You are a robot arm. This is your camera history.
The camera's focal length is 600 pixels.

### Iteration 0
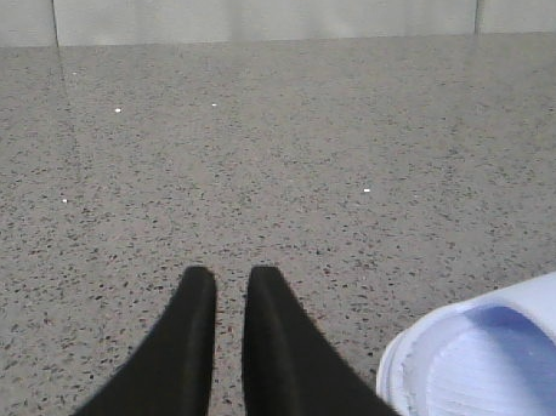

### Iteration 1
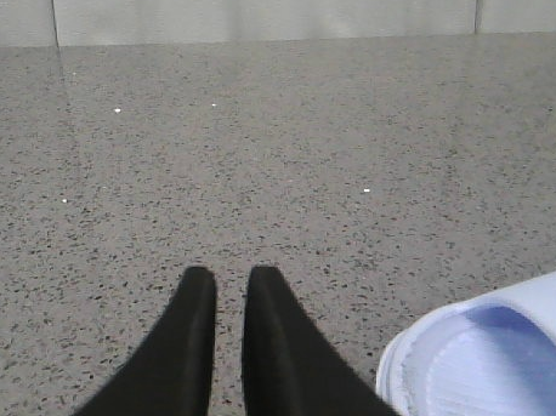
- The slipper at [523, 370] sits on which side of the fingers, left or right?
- Right.
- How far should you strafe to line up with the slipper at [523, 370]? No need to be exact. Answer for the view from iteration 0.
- Right by 9 centimetres.
